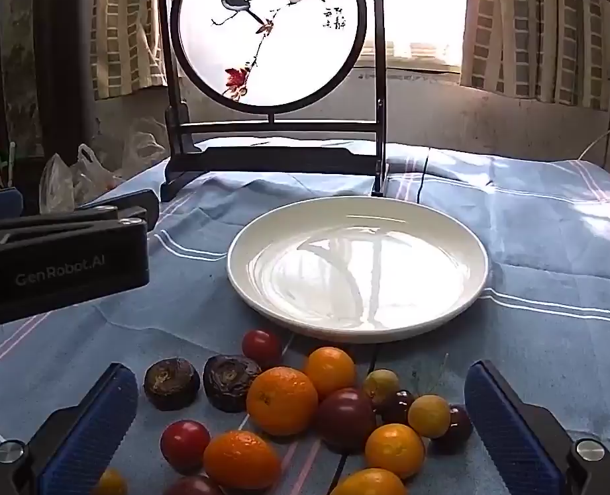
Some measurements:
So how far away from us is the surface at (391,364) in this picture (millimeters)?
299 millimeters
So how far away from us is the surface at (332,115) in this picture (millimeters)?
1282 millimeters
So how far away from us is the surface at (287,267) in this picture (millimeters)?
421 millimeters
